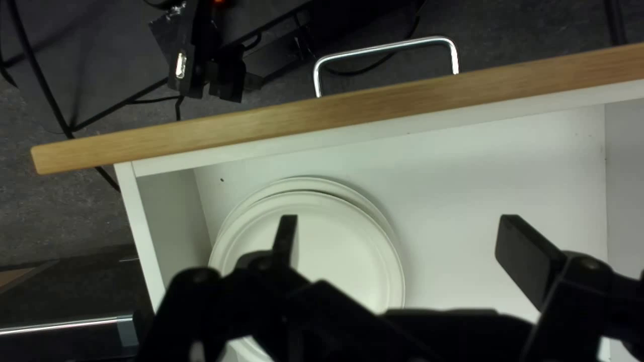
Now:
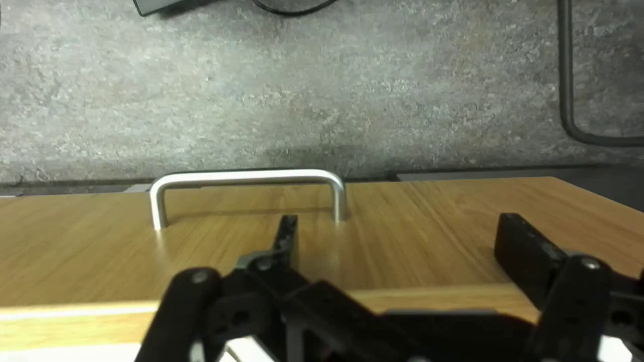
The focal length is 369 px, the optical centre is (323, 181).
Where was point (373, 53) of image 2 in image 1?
hidden
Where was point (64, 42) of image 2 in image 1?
hidden
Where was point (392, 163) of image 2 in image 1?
hidden
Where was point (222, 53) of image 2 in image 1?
hidden
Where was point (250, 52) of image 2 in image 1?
hidden
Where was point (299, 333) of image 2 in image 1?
on the gripper
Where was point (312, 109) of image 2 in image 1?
hidden
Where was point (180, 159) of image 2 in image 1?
hidden
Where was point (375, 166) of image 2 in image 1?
hidden
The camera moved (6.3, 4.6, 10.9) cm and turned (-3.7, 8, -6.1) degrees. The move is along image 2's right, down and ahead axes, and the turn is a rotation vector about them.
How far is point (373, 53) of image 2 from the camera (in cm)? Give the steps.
Match in image 1: hidden, so can't triangulate
Depth ≈ 92.9 cm
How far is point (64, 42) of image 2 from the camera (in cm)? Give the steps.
Match in image 1: hidden, so can't triangulate
Depth ≈ 88.8 cm
